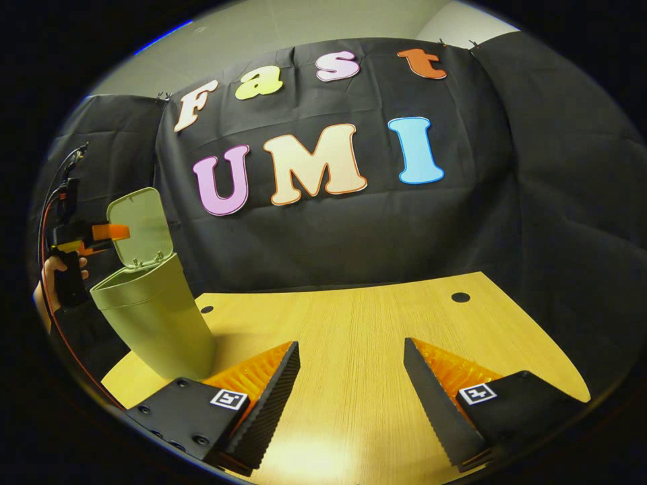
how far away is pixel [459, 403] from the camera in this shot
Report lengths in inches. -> 2.1 inches.
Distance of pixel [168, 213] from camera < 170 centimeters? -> Yes.
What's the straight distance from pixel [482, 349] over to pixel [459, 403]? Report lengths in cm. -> 31.8 centimeters.
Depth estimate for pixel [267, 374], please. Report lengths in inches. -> 3.7 inches.
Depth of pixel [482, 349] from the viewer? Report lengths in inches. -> 10.1 inches.
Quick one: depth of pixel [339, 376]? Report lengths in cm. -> 29.0 centimeters.
